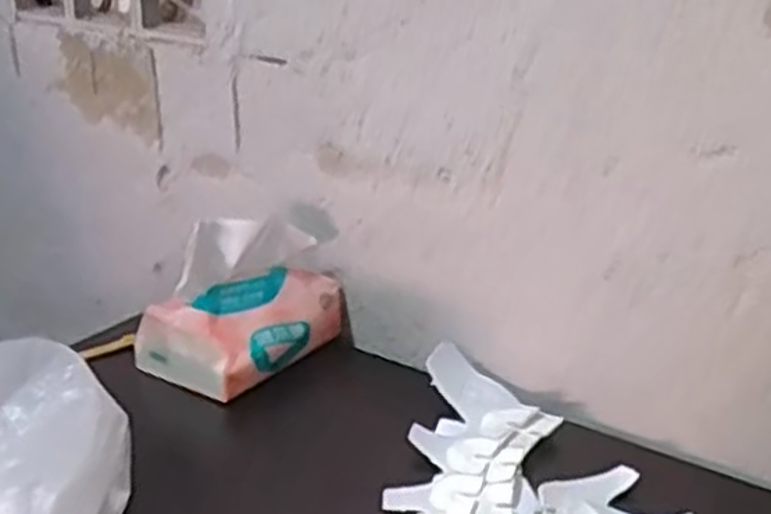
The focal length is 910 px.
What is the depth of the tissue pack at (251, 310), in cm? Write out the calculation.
Edge pixels: (139, 321), (341, 320)
True span ≈ 15.2 cm
Span in the image = √((341 − 139)² + (321 − 320)²) = 202 px
Distance = focal length × true span ÷ span in the image = 910 × 15.2 ÷ 202 = 68.5 cm
